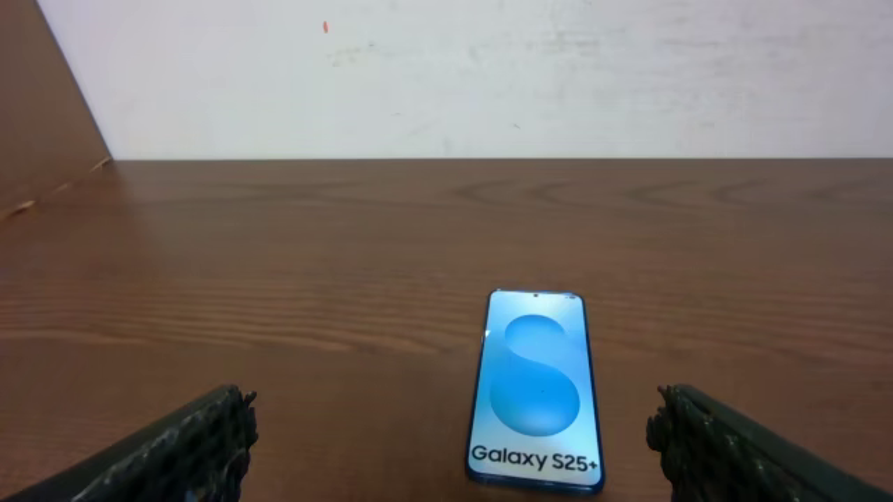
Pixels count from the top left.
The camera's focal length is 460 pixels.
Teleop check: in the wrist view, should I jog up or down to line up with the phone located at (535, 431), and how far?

Down by 14 centimetres.

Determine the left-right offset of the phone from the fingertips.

Right by 5 centimetres.

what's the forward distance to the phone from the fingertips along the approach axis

~12 centimetres.

